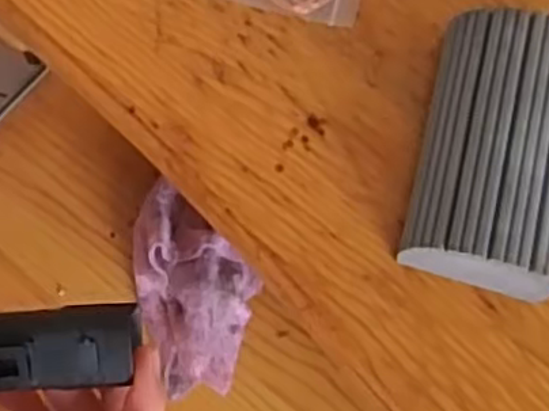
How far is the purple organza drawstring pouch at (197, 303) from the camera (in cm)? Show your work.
Opposite edges: (161, 179), (188, 396)
Physical span ≈ 11.4 cm
Span in pixels = √((188 - 161)² + (396 - 179)²) = 219 px
Focal length ≈ 830 px
Distance from the camera = focal length × physical span / span in pixels = 830 × 11.4 / 219 = 43.2 cm
